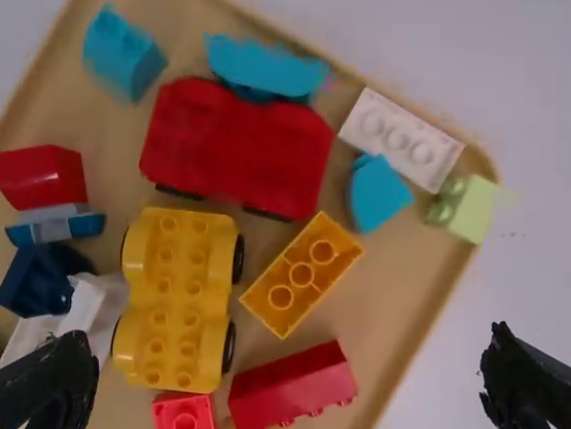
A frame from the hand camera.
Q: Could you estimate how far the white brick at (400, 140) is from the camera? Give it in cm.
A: 22.6 centimeters
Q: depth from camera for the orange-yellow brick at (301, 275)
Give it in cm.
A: 21.5 centimeters
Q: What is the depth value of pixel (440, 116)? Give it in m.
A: 0.239 meters
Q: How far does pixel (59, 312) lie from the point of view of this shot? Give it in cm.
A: 19.8 centimeters
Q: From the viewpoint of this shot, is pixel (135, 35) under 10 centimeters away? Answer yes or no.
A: No
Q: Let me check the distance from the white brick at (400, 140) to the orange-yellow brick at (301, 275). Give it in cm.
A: 9.4 centimeters
